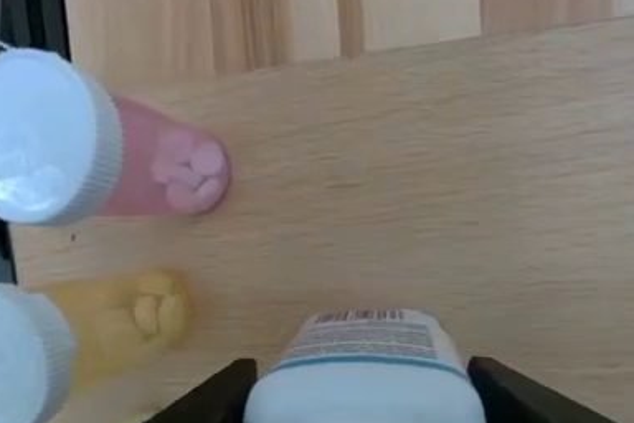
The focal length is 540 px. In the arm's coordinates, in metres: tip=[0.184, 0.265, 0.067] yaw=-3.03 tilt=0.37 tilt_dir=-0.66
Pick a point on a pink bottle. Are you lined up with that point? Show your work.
Pink bottle: pixel (94, 156)
Going straight down, the gripper lands at: (366, 384)
Offset right in the picture ≈ -0.036 m
Offset up in the picture ≈ 0.041 m
Picture right, in the arm's axes = (cos(yaw), sin(yaw)) = (cos(-3.03), sin(-3.03)) = (-0.994, -0.111)
Picture up, in the arm's axes = (-sin(yaw), cos(yaw)) = (0.111, -0.994)
Move = offset right · picture right + offset up · picture up = -0.036 · (-0.994, -0.111) + 0.041 · (0.111, -0.994) = (0.040, -0.037) m
Target = tip + move = (0.184, 0.265) + (0.040, -0.037) = (0.224, 0.228) m
Length of the move = √(0.040² + (-0.037)²) = 0.054 m
Lined up (within 0.02 m)? 0.054 ≥ 0.02, so no
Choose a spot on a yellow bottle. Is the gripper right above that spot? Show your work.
Yellow bottle: pixel (45, 354)
Going straight down, the gripper lands at: (366, 384)
Offset right in the picture ≈ -0.047 m
Offset up in the picture ≈ 0.010 m
Picture right, in the arm's axes = (cos(yaw), sin(yaw)) = (cos(-3.03), sin(-3.03)) = (-0.994, -0.111)
Picture up, in the arm's axes = (-sin(yaw), cos(yaw)) = (0.111, -0.994)
Move = offset right · picture right + offset up · picture up = -0.047 · (-0.994, -0.111) + 0.010 · (0.111, -0.994) = (0.048, -0.005) m
Target = tip + move = (0.184, 0.265) + (0.048, -0.005) = (0.232, 0.260) m
Length of the move = √(0.048² + (-0.005)²) = 0.048 m
Lined up (within 0.02 m)? 0.048 ≥ 0.02, so no
